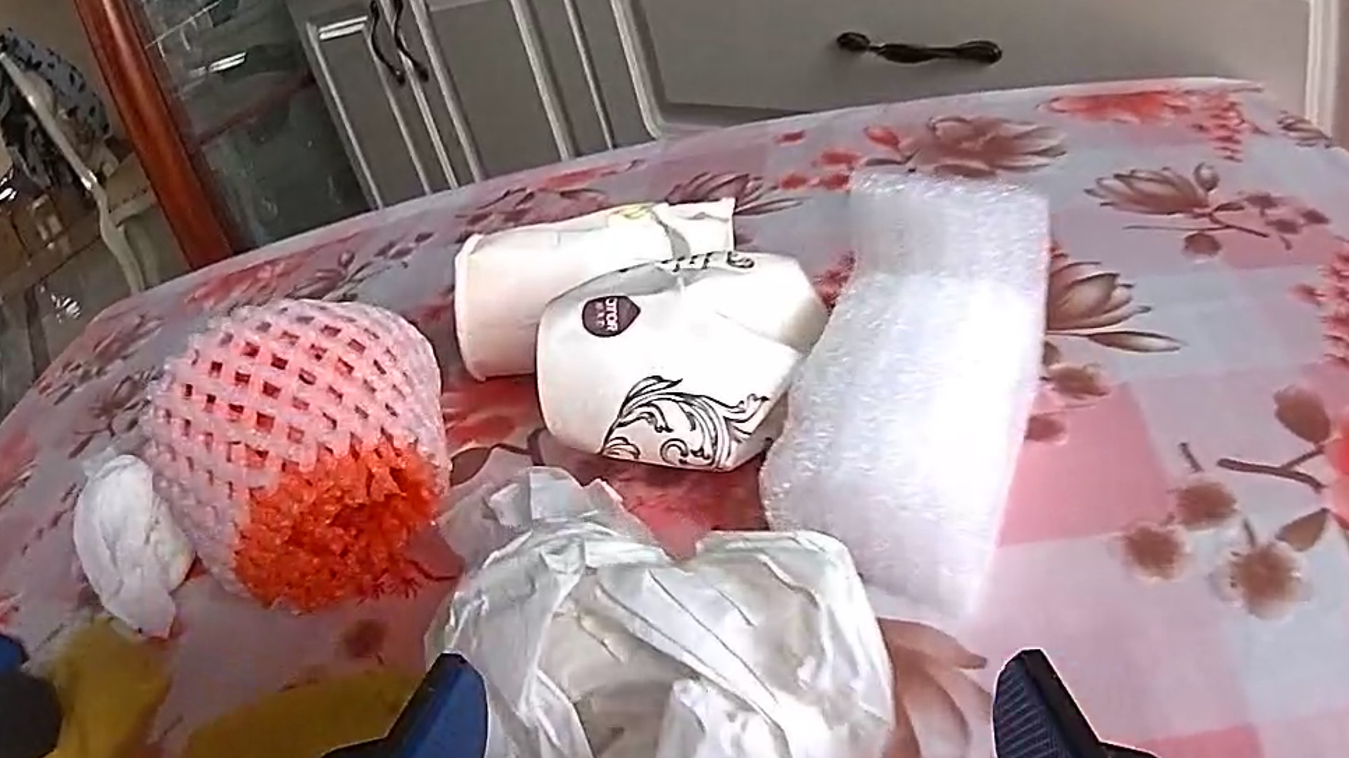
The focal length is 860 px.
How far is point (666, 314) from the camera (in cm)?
21.3
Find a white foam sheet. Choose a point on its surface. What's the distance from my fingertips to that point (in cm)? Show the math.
Where the fingertips would meet: pixel (747, 691), depth ≈ 12.9 cm
White foam sheet: pixel (916, 412), depth ≈ 18.7 cm
Forward = object depth − fingertip depth = 18.7 − 12.9 = 5.8 cm
Right of the fingertips ≈ 3.8 cm
Down from the fingertips ≈ -4.6 cm
Distance = √(forward² + right² + down²) = √(5.8² + 3.8² + (-4.6)²) = 8.3 cm
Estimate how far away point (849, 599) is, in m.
0.126
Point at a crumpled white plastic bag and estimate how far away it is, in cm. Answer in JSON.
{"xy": [693, 719], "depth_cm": 11.8}
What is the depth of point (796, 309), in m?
0.230
